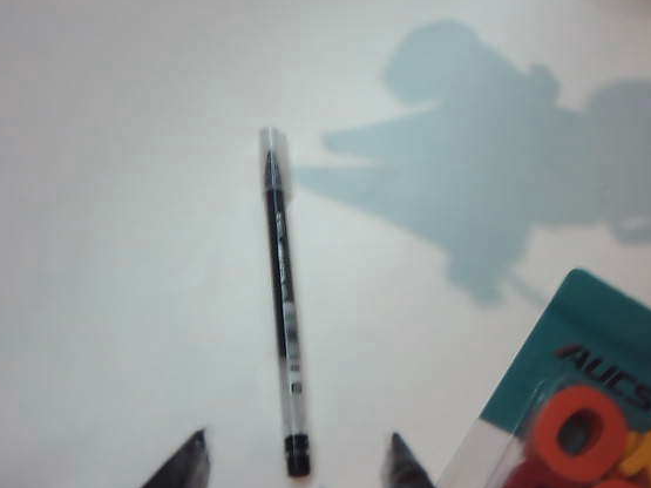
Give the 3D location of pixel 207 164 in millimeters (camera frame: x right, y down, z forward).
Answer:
(-53, -36, 241)

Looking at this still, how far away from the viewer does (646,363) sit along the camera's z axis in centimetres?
18.4

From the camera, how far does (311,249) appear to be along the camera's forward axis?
21.4cm

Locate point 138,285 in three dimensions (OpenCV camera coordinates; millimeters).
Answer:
(-71, 16, 206)

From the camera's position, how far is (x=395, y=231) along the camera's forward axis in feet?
0.718

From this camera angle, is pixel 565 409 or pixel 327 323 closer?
pixel 565 409

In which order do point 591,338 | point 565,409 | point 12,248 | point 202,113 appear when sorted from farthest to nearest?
point 202,113 → point 12,248 → point 591,338 → point 565,409

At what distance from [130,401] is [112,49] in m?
0.194

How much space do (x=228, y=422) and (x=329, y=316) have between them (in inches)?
1.98

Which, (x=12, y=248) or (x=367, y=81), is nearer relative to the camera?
(x=12, y=248)

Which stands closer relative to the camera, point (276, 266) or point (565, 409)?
point (565, 409)

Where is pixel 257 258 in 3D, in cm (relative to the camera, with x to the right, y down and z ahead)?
(-2.7, 0.6, 21.2)

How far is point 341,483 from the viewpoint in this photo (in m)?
0.165

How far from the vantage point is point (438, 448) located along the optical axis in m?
0.170

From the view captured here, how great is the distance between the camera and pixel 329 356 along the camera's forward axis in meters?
0.189

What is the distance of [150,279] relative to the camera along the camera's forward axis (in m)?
0.208

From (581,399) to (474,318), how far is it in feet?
0.146

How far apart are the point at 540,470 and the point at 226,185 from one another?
0.161 m

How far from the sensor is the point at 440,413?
0.579 feet

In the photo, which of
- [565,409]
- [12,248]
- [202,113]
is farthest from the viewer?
[202,113]

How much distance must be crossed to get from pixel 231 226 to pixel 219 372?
0.062m

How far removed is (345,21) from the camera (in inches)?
11.84

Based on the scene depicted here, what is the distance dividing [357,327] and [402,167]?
0.270 feet
